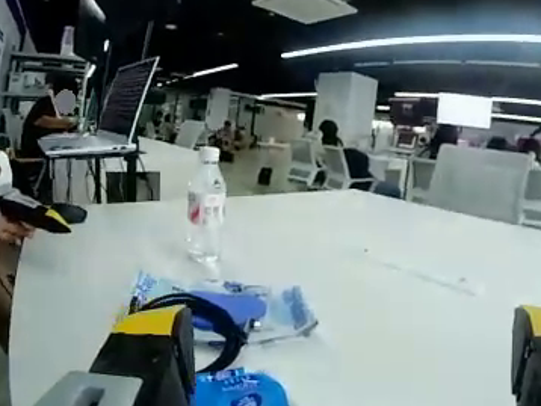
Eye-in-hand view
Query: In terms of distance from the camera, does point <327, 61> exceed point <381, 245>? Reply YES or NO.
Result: YES
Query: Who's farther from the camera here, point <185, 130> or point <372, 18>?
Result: Point <372, 18>
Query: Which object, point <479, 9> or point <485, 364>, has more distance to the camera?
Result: Point <479, 9>
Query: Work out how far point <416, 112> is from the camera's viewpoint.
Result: About 369 cm
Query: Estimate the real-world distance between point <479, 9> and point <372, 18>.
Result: About 151 cm
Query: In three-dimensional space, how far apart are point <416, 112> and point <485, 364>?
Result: About 404 cm
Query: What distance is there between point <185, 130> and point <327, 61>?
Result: About 312 cm
